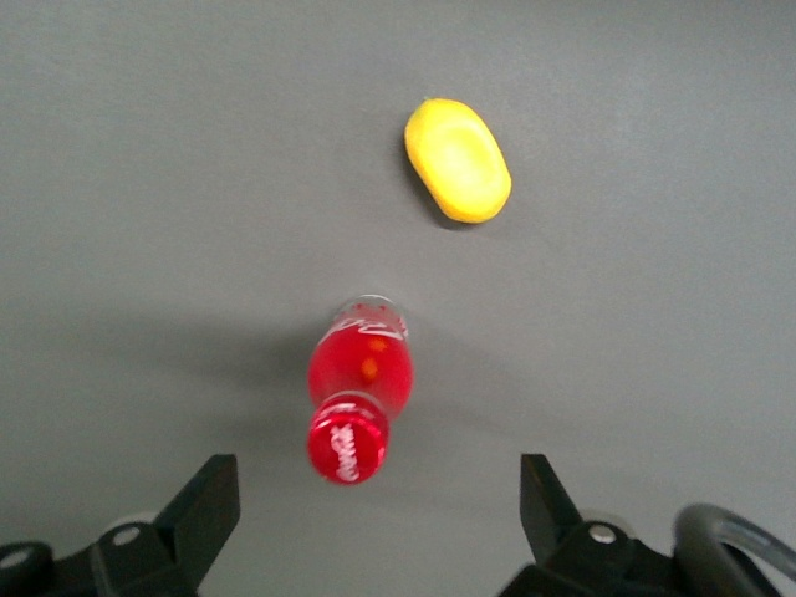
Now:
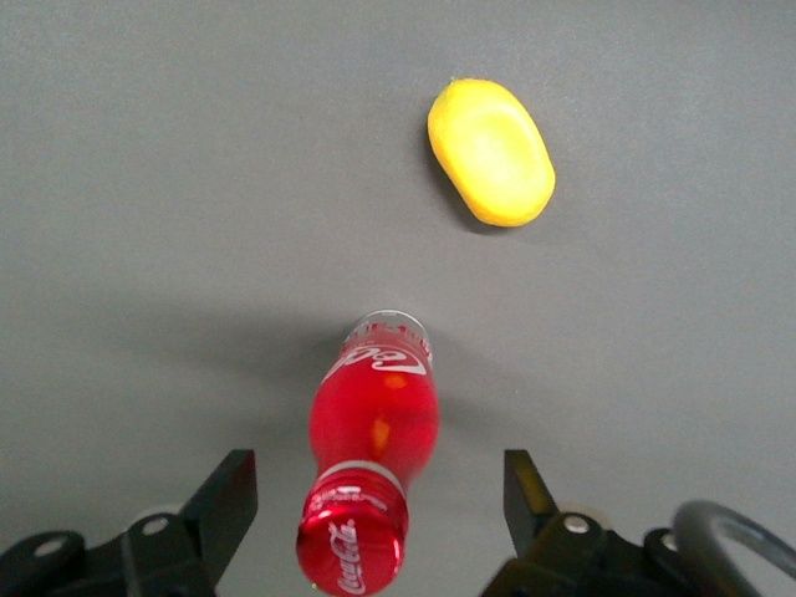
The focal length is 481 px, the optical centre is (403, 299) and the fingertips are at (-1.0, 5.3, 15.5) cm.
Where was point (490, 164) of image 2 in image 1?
[457, 170]
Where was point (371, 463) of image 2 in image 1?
[361, 392]
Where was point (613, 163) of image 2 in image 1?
[561, 171]
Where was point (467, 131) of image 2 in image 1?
[437, 142]
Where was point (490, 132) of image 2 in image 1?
[456, 143]
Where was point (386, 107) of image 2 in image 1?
[369, 120]
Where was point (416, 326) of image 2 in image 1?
[394, 307]
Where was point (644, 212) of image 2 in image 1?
[588, 212]
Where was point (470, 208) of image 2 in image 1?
[441, 207]
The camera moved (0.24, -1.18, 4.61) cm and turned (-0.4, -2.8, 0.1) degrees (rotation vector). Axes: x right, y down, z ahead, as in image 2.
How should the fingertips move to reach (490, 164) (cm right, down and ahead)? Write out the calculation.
In image 1: (457, 170)
Lens distortion: small
Corrected for the turn = (457, 170) rotated by (0.4, 2.8, -0.1) degrees = (481, 165)
Parallax in x = 481 - 490 = -9 px, too small to triangulate
Estimated depth ≈ 24.4 cm
Right of the camera = (x - centre x) * depth / focal length = (490 - 403) * 24.4 / 481 = 4.4 cm
Down from the camera = (y - centre y) * depth / focal length = (164 - 299) * 24.4 / 481 = -6.8 cm
From the fingertips = (right, down, depth) - fingertips = (4.4, -6.8, 24.4) - (-1.0, 5.3, 15.5) = (5.4, -12.1, 8.9) cm
Would closing now pinch that exact spot? no
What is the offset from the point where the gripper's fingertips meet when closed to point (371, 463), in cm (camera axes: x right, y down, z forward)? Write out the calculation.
In image 1: (361, 392)
Lens distortion: small
Corrected for the turn = (361, 392) rotated by (0.4, 2.8, -0.1) degrees = (385, 388)
Parallax in y = 388 - 463 = -75 px
Pixels from centre = 388 - 299 = 89 px
Depth = (focal length * move down - pixels from centre * move ahead) / parallax = (481 * (-1.18) - 89 * 4.61) / (-75) = (-567.58 - 410.29) / (-75) = -977.87 / (-75) = 13.0 cm
Right of the camera = (x - centre x) * depth / focal length = (371 - 403) * 13.0 / 481 = -0.9 cm
Down from the camera = (y - centre y) * depth / focal length = (463 - 299) * 13.0 / 481 = 4.4 cm
From the fingertips = (right, down, depth) - fingertips = (-0.9, 4.4, 13.0) - (-1.0, 5.3, 15.5) = (0.1, -0.9, -2.5) cm
Would closing now pinch that exact spot? maybe
